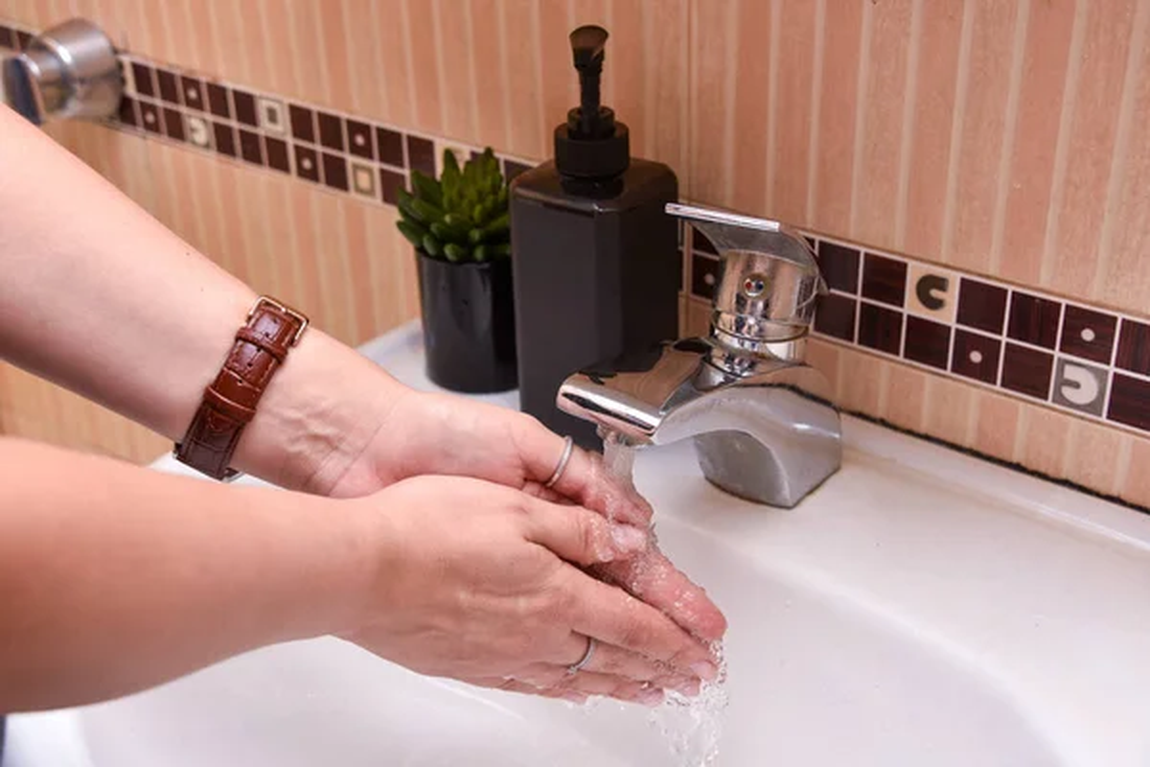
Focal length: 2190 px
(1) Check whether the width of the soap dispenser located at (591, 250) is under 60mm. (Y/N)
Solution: N.
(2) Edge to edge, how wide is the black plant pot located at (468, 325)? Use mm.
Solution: 47mm.
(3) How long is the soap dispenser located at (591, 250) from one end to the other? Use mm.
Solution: 195mm.
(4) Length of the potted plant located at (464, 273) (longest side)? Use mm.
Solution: 124mm.
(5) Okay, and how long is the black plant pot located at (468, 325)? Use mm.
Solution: 68mm.
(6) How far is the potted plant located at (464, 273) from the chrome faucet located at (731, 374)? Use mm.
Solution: 180mm.
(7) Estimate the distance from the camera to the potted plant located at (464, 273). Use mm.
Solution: 1112mm.
